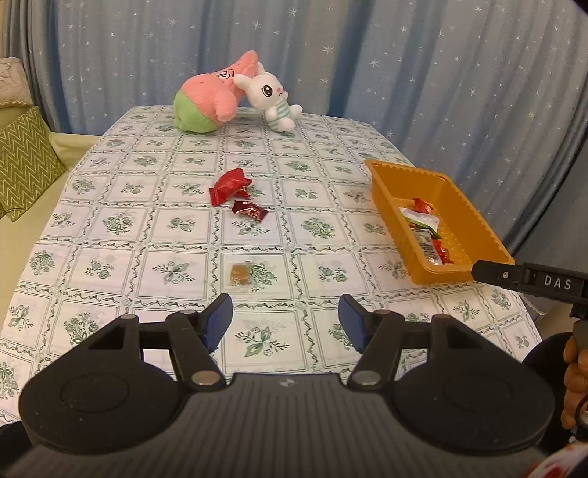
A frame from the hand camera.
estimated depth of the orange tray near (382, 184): 0.427 m
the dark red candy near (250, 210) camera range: 0.398 m
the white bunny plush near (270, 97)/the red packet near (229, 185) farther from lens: the white bunny plush
